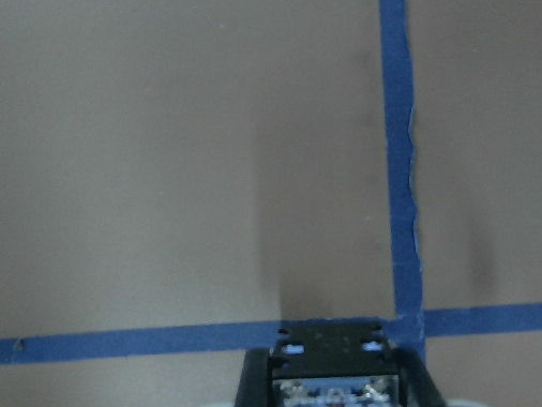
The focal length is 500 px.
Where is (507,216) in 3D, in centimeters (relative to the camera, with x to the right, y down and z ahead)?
(7.9, 0.4, 16.3)

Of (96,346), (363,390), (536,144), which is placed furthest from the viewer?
(96,346)

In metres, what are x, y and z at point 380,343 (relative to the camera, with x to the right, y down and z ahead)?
(0.033, 0.042, 0.148)

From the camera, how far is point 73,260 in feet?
0.584

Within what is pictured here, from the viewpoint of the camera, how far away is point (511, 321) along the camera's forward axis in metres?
0.166

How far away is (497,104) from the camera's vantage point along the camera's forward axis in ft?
0.524

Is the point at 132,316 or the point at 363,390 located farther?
the point at 132,316

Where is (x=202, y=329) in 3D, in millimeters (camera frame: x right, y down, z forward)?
(-24, 44, 176)

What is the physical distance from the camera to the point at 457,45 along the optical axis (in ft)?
0.523

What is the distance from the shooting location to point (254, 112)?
6.59 inches

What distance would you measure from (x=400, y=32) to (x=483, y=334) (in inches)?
4.15

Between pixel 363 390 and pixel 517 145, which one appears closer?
pixel 363 390

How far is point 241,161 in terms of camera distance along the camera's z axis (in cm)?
16.9

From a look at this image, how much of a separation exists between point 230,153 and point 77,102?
55 mm

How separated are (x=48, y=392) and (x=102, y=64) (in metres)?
0.118

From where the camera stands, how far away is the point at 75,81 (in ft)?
0.565

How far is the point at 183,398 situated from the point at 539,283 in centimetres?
12.9

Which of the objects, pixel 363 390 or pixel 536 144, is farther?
pixel 536 144

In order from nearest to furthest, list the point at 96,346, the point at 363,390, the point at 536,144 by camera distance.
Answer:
the point at 363,390 → the point at 536,144 → the point at 96,346

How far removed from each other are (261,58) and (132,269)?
0.280ft

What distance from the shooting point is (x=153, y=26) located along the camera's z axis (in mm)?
168

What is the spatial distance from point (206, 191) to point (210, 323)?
0.047 meters

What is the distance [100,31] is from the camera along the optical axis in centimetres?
17.0
